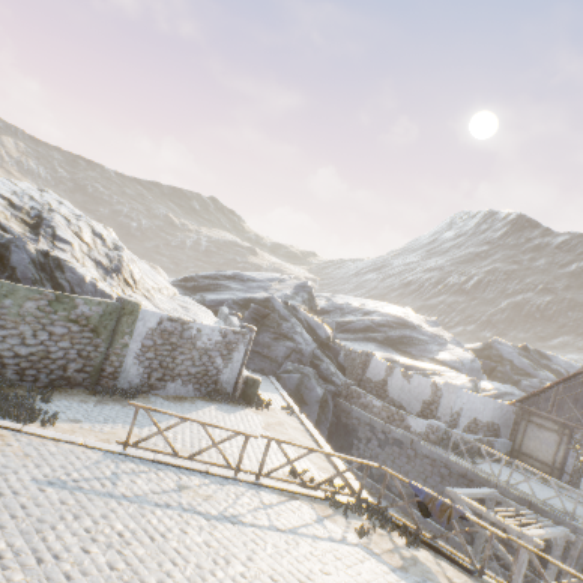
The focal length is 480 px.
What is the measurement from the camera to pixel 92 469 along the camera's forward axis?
34.8 feet

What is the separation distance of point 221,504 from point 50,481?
3643 mm

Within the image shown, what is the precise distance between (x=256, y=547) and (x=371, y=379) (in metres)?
20.1

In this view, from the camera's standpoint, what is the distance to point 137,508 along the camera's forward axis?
9.60m

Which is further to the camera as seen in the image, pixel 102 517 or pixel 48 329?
pixel 48 329

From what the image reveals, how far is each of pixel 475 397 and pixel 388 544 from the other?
15903 mm

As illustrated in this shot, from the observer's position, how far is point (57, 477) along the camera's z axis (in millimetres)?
9823

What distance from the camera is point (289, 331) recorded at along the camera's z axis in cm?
3011

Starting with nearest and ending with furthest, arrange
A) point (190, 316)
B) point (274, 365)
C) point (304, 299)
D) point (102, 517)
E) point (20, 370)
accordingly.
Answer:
point (102, 517), point (20, 370), point (190, 316), point (274, 365), point (304, 299)

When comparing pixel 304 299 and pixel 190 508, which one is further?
pixel 304 299

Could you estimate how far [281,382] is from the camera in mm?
27936

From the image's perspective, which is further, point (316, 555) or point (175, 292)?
point (175, 292)

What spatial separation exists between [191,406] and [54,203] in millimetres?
15728

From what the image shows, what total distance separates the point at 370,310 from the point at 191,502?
109ft

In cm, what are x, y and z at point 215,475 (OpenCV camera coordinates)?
(-195, 471, 1233)

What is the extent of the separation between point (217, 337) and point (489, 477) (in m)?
13.3

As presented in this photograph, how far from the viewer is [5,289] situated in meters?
13.5

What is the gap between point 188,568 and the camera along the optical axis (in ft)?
27.0

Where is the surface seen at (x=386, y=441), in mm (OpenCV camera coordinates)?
(5021, 7939, 25676)

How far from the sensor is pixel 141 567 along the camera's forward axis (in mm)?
7882

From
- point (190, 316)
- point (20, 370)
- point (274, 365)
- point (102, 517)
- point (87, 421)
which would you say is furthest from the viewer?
point (274, 365)

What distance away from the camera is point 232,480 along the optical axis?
12.4 metres

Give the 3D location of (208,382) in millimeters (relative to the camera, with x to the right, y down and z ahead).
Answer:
(-3418, 3736, 19636)
